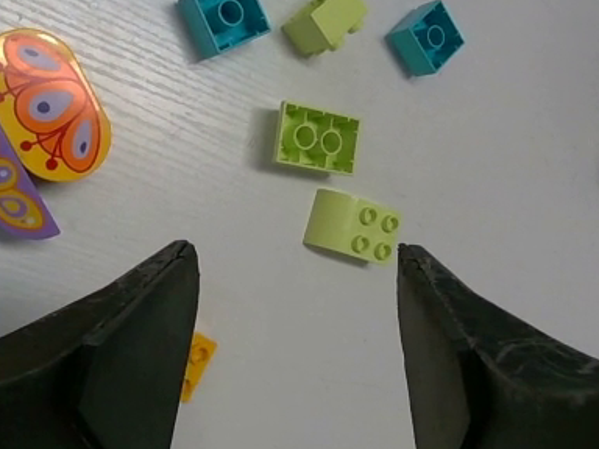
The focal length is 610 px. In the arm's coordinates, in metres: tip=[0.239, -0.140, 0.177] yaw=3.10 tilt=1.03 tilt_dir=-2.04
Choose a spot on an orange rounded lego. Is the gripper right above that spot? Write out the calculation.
Orange rounded lego: pixel (39, 95)
Where the gripper would land: (110, 226)
Gap right in the image ≈ -0.036 m
Gap up in the image ≈ 0.055 m
Image right, in the arm's axes = (cos(yaw), sin(yaw)) = (cos(3.10), sin(3.10)) = (-0.999, 0.042)
Image up, in the arm's axes = (-sin(yaw), cos(yaw)) = (-0.042, -0.999)
Move = gap right × image right + gap up × image up = -0.036 × (-0.999, 0.042) + 0.055 × (-0.042, -0.999) = (0.034, -0.056) m
New position = tip + move = (0.239, -0.140) + (0.034, -0.056) = (0.273, -0.196) m
Length of the move = √(0.034² + (-0.056)²) = 0.066 m
Lined up (within 0.02 m)? 0.066 ≥ 0.02, so no
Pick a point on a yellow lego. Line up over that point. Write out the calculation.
Yellow lego: pixel (202, 357)
Where the gripper would land: (110, 226)
Gap right in the image ≈ 0.039 m
Gap up in the image ≈ -0.063 m
Image right, in the arm's axes = (cos(yaw), sin(yaw)) = (cos(3.10), sin(3.10)) = (-0.999, 0.042)
Image up, in the arm's axes = (-sin(yaw), cos(yaw)) = (-0.042, -0.999)
Move = gap right × image right + gap up × image up = 0.039 × (-0.999, 0.042) + (-0.063) × (-0.042, -0.999) = (-0.036, 0.065) m
New position = tip + move = (0.239, -0.140) + (-0.036, 0.065) = (0.203, -0.075) m
Length of the move = √((-0.036)² + 0.065²) = 0.074 m
Lined up before moving (within 0.02 m)? 0.074 ≥ 0.02, so no
